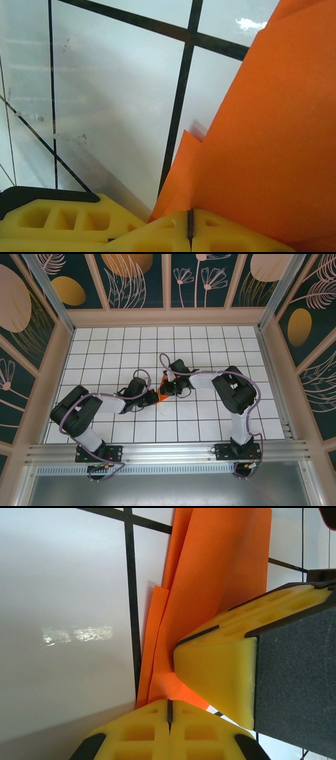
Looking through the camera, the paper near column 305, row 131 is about 5.7 cm away.
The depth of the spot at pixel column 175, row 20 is 8.3 cm.
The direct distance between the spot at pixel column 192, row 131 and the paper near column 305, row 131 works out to 3.8 cm.
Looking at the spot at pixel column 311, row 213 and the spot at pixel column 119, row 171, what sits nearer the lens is the spot at pixel column 311, row 213.
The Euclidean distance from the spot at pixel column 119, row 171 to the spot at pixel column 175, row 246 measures 6.6 cm.
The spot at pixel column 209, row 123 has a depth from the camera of 8.2 cm.
